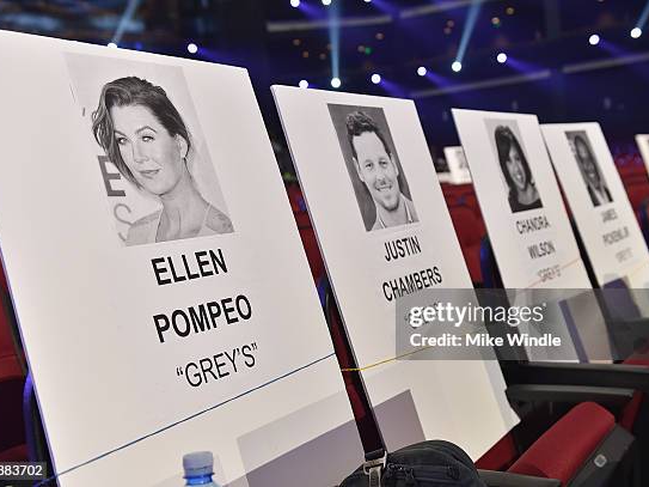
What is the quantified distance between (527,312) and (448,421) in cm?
69

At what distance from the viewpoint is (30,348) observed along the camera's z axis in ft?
3.20

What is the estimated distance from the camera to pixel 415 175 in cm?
202

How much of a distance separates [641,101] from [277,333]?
1738cm

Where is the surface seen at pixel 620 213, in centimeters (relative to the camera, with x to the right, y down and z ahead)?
(140, -14, 360)

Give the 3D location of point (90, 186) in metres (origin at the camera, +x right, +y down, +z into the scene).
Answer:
(-0.34, -0.08, 1.11)

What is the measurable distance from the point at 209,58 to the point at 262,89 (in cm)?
125

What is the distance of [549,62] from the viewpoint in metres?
16.5

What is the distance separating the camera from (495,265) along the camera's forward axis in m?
2.41

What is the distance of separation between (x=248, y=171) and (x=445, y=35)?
54.7 ft

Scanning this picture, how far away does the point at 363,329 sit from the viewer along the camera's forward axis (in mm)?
1591

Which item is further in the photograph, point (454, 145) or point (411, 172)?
point (454, 145)

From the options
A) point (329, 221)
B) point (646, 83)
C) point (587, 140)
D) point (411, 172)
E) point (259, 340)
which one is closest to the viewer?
point (259, 340)

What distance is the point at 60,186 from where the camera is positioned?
107cm

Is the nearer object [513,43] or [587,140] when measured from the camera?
[587,140]

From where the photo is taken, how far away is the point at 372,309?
1.64m

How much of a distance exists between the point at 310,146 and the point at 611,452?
895 mm

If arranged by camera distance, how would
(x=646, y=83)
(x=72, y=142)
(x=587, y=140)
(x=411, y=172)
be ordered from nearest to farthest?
(x=72, y=142) → (x=411, y=172) → (x=587, y=140) → (x=646, y=83)

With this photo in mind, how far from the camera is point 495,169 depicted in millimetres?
2623

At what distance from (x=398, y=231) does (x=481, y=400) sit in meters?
0.49

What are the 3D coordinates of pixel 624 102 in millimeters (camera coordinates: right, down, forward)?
(6734, -3166, 17078)

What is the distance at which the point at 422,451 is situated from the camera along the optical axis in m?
1.17

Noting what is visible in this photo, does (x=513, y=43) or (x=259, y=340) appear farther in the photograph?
(x=513, y=43)
